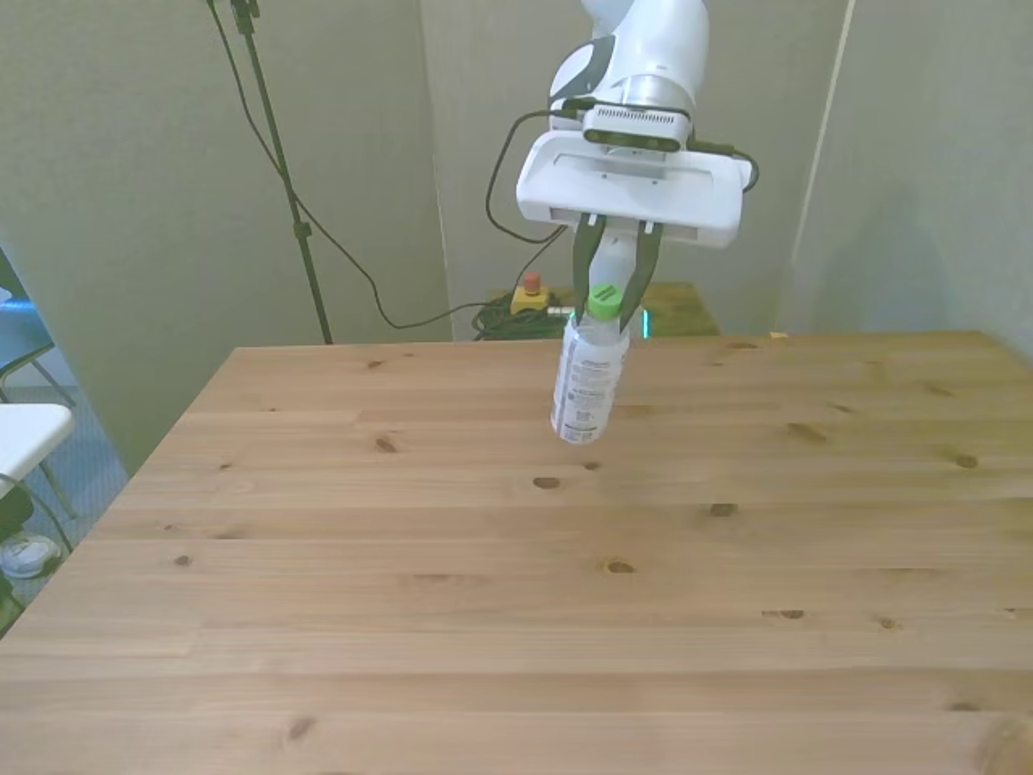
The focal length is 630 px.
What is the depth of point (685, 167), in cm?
55.6
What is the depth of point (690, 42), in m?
0.57
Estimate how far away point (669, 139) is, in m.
0.55
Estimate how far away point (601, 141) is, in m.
0.58
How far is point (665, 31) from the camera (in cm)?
56.5
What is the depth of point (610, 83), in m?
0.59
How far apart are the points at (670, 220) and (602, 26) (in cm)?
38.1
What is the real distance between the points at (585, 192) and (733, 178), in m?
0.13
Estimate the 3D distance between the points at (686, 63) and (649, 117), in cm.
7.2
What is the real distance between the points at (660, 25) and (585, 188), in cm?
16.1
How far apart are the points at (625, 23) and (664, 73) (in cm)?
8.4
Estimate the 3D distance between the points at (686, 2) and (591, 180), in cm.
18.6
